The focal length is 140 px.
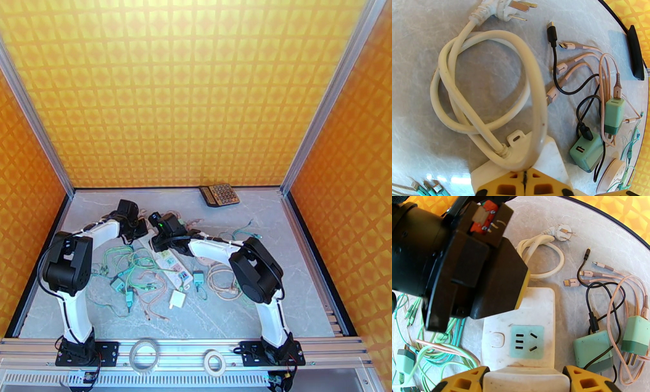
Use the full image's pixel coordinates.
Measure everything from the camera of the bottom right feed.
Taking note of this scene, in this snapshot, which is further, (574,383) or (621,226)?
(621,226)

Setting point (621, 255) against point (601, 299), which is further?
point (621, 255)

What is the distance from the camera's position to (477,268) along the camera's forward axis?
5.3 centimetres

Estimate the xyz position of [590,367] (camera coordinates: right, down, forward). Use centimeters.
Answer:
(6.9, 6.9, 11.7)

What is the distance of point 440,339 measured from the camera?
16.0 cm

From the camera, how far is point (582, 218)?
0.765 feet

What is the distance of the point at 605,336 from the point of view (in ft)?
0.407

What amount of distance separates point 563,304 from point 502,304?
10.1 centimetres

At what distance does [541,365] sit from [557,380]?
5.6 centimetres

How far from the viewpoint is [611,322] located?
156mm

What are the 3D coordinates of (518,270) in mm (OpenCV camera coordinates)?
(-5, -23, 99)

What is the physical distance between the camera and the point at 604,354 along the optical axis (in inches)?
4.29

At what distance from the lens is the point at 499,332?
0.447 feet

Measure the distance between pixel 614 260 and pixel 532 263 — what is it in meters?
0.146

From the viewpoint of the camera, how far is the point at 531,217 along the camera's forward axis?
0.242 m

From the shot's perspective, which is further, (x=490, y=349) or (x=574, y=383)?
(x=490, y=349)

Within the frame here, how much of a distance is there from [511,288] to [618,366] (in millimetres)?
171
